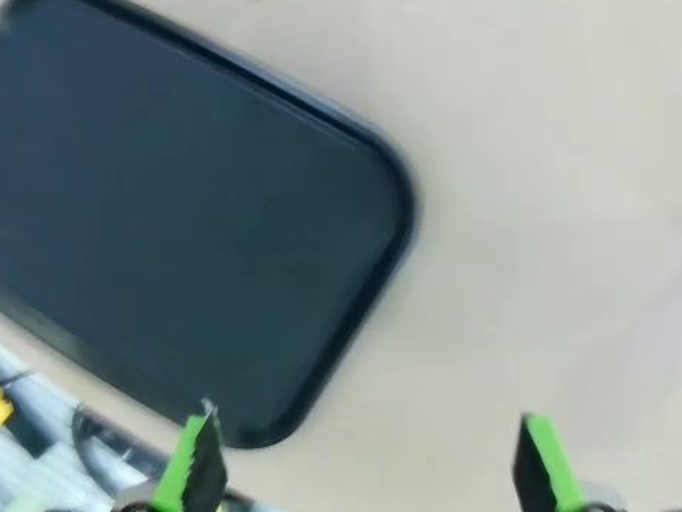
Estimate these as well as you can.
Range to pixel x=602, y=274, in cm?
34.8
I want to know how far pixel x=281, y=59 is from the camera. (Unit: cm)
32.3
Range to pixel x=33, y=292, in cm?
37.9
